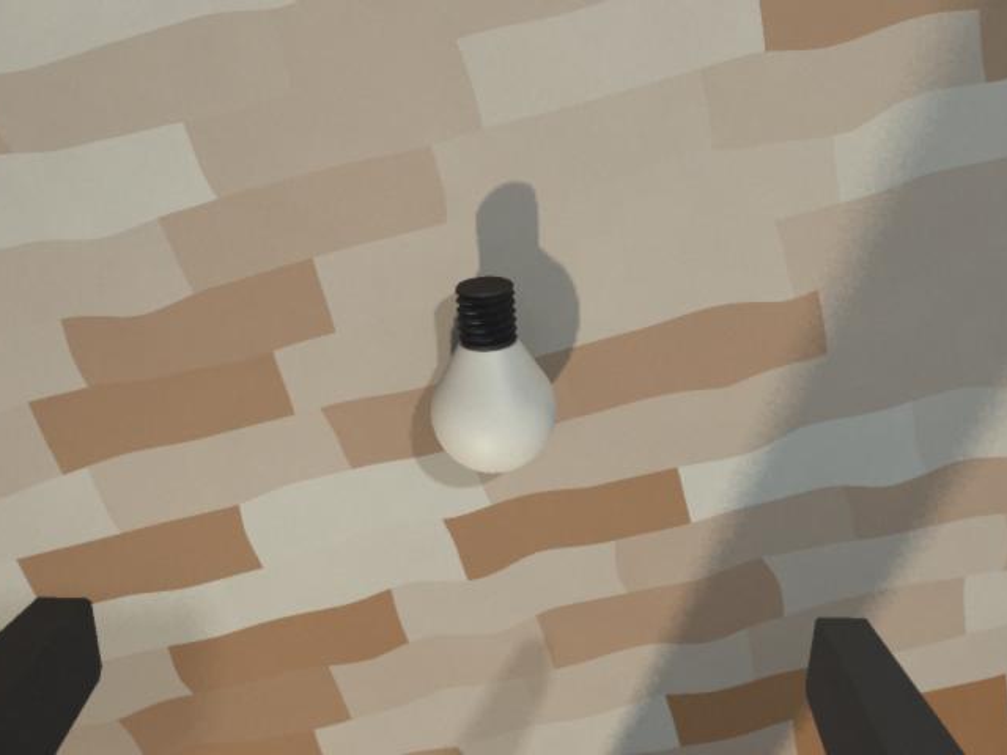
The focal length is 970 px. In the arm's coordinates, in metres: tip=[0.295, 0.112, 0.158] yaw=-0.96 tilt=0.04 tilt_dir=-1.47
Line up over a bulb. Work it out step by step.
Bulb: at (491, 386)
Where the gripper would land: (474, 405)
Gap right in the image: about 0.004 m
Gap up in the image: about 0.004 m
Image right, in the arm's axes = (cos(yaw), sin(yaw)) = (cos(-0.96), sin(-0.96)) = (0.574, -0.819)
Image up, in the arm's axes = (-sin(yaw), cos(yaw)) = (0.819, 0.574)
Move = gap right * image right + gap up * image up = 0.004 * (0.574, -0.819) + 0.004 * (0.819, 0.574) = (0.006, -0.001) m
Goal = tip + move = (0.295, 0.112) + (0.006, -0.001) = (0.301, 0.111) m
Distance to move = sqrt(0.006^2 + (-0.001)^2) = 0.006 m
Lined up before the move (within 0.02 m)? 0.006 < 0.02, so yes
